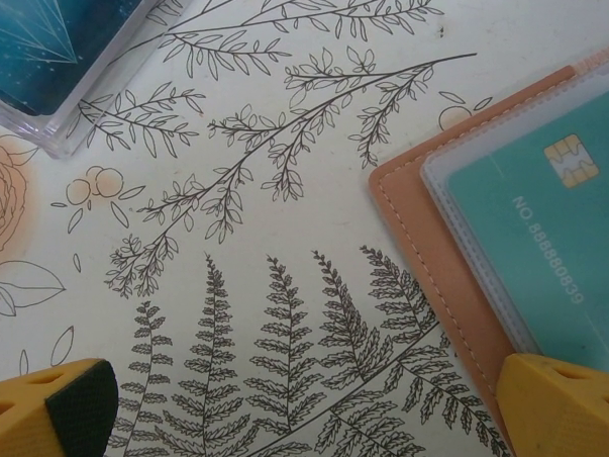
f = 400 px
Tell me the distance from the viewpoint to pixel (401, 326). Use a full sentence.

Pixel (401, 326) appears at a camera distance of 10.3 cm.

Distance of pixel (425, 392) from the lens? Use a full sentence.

Pixel (425, 392) sits 10.0 cm from the camera.

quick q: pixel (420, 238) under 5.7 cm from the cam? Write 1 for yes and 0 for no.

0

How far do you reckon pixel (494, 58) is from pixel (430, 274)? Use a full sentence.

distance from pixel (494, 58) to pixel (430, 274) is roughly 6.2 cm

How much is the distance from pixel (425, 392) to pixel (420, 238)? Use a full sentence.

Going straight from pixel (425, 392) to pixel (420, 238) covers 3.9 cm.

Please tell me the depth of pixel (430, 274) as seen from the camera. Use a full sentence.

The range from the camera to pixel (430, 274) is 10.3 cm.

